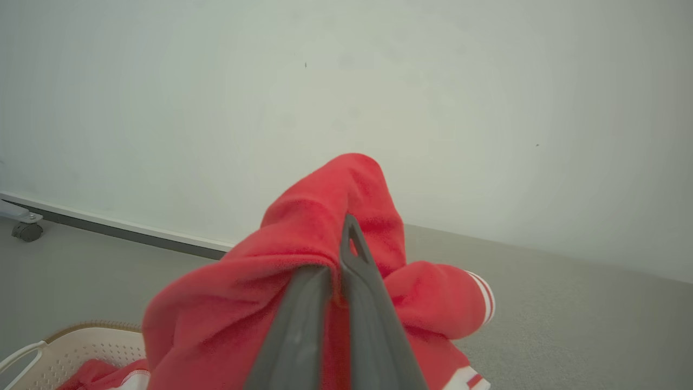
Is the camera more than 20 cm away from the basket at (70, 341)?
yes
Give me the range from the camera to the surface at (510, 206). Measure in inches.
26.2 in
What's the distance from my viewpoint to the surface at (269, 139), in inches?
25.0 in
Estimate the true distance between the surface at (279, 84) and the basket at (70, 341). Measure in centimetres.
62.0 cm
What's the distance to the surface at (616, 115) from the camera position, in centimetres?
53.5 cm
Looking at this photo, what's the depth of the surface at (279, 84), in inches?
22.7 in
